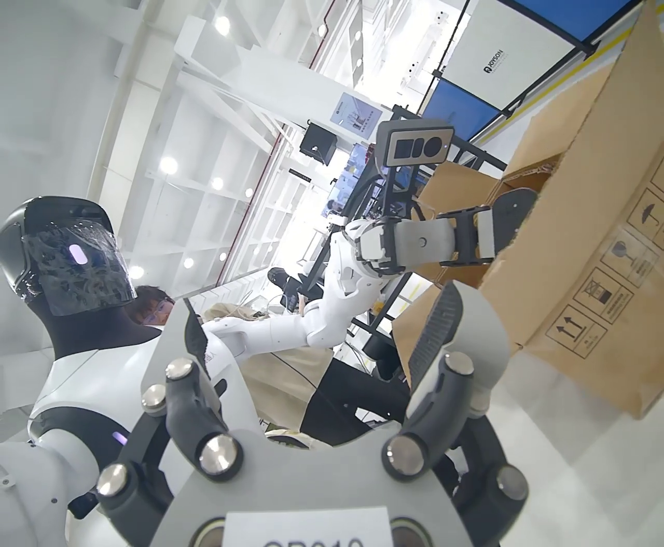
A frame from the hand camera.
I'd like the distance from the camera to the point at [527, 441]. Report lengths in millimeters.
330
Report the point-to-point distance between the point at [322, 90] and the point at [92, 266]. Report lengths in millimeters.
4306
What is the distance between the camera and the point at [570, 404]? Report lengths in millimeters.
301
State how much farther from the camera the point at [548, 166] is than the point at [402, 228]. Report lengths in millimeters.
112
